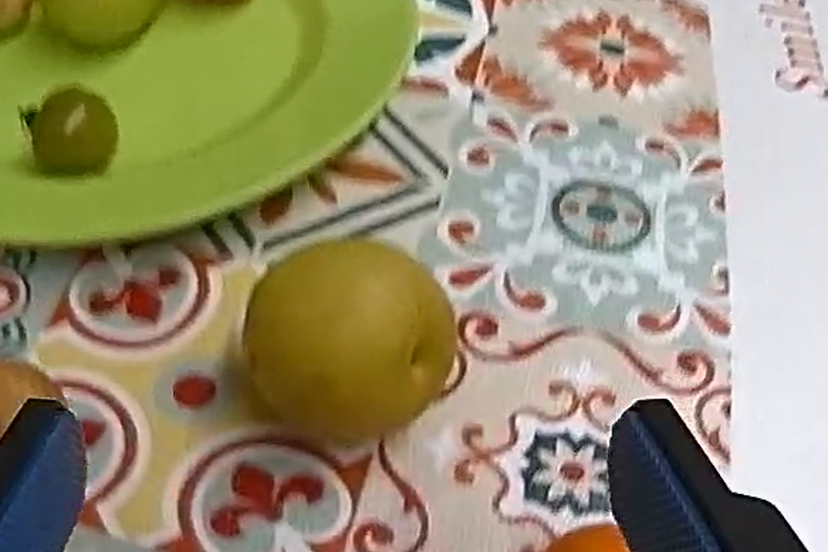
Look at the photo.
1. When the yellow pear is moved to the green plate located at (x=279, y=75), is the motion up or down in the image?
up
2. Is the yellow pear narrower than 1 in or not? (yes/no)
no
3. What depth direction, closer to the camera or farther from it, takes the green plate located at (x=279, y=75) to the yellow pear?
closer
